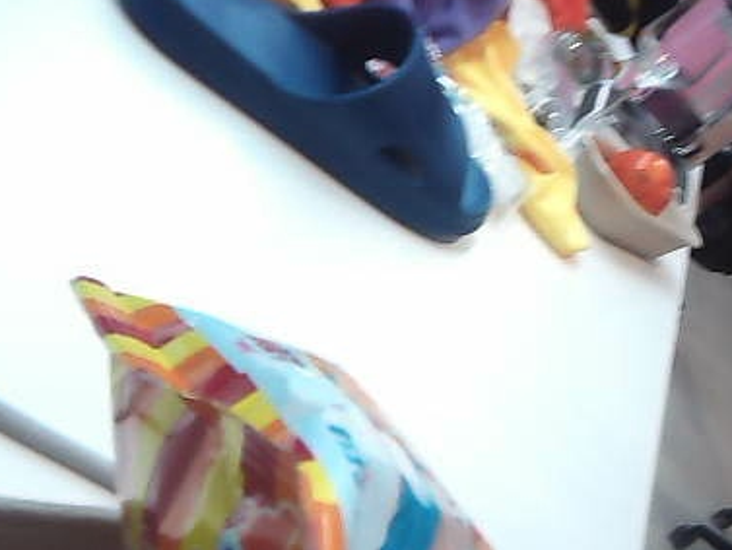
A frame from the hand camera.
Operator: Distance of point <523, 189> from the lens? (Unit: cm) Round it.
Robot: 70 centimeters, roughly.
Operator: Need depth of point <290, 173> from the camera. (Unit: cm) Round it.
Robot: Roughly 50 centimeters from the viewpoint.
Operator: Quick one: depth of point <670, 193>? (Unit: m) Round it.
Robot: I'd estimate 0.89 meters.
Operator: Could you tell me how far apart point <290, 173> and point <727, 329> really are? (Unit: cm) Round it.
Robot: Best guess: 413 centimeters.
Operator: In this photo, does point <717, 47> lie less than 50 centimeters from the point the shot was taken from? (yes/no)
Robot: No.
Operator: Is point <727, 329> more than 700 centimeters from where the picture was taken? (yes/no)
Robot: No.
